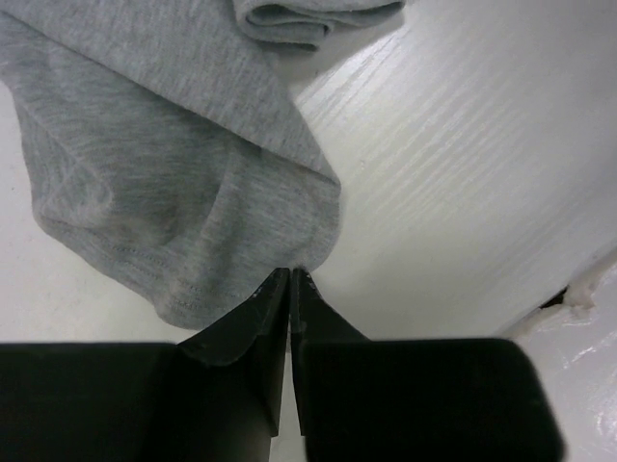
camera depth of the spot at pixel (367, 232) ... 0.147 m
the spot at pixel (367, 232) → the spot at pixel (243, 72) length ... 0.074 m
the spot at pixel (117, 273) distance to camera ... 0.163 m
